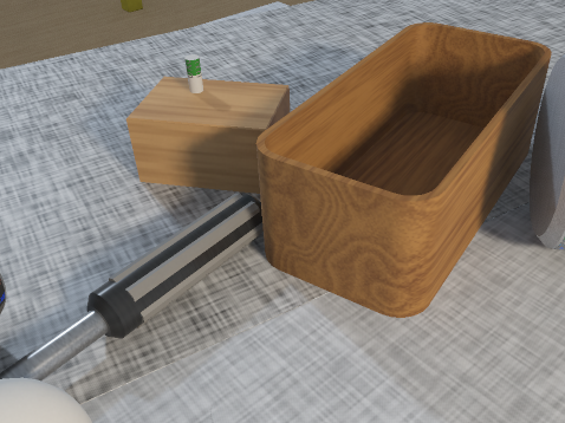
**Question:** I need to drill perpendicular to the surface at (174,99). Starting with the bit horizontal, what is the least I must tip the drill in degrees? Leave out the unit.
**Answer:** 90

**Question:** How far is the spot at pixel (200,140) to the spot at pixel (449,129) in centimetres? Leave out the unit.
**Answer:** 12.7

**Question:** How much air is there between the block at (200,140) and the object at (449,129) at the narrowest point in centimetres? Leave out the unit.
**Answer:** 1.8

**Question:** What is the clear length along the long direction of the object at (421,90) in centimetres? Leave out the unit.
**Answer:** 13.5

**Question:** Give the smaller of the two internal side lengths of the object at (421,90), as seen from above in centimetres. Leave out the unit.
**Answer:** 6.2

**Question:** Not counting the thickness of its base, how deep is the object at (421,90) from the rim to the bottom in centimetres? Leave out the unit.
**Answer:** 4.7

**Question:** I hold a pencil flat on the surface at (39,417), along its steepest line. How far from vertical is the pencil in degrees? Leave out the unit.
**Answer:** 54

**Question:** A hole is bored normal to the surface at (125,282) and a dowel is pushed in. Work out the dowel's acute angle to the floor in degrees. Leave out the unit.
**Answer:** 83

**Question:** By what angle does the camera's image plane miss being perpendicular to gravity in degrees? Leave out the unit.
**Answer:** 53

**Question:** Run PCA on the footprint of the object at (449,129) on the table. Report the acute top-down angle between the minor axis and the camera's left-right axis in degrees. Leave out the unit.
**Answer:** 36

